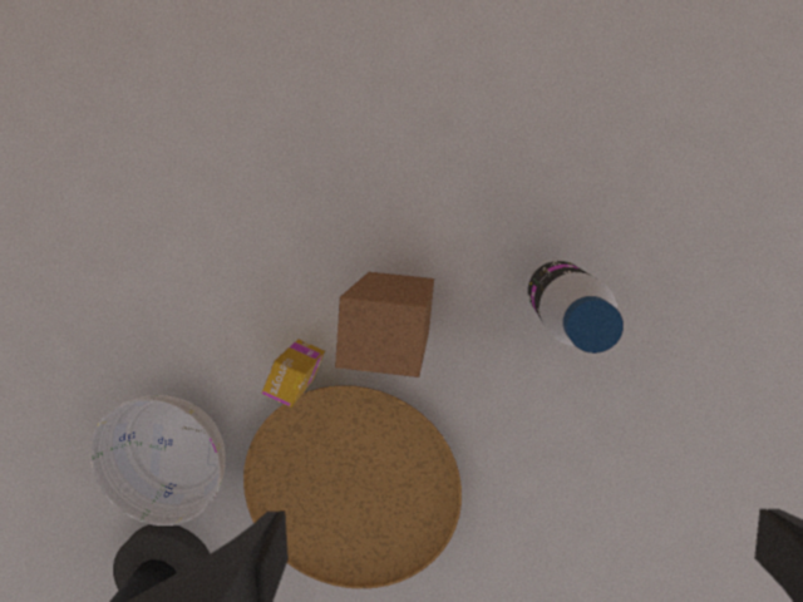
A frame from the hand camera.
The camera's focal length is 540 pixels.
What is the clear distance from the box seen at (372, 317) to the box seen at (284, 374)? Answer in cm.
Approx. 4.0 centimetres
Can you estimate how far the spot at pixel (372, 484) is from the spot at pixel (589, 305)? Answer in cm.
Approx. 26.8 centimetres
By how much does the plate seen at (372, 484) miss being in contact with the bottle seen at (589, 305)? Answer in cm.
Approx. 12.4 centimetres
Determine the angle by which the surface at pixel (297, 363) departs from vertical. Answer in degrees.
Approx. 1°
